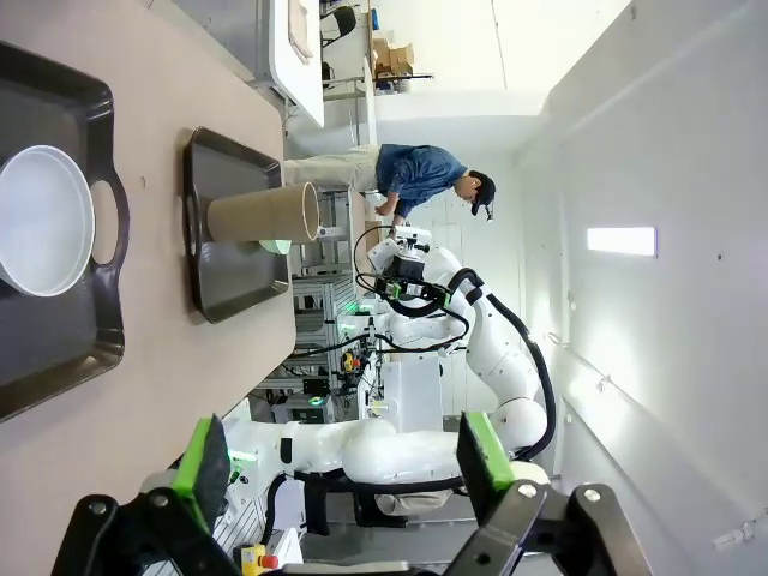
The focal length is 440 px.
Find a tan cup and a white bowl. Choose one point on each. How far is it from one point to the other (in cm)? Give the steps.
Tan cup: pixel (283, 213), depth ≈ 59.3 cm
White bowl: pixel (46, 204), depth ≈ 28.7 cm
Difference in the image plane ≈ 15.3 cm
Depth difference = 59.3 - 28.7 = 30.6 cm
Straight-line distance = √(difference in the image plane² + depth difference²) = √(15.3² + 30.6²) = 34.2 cm
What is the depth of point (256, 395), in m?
3.035
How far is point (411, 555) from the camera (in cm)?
341.5
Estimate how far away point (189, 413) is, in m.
0.551
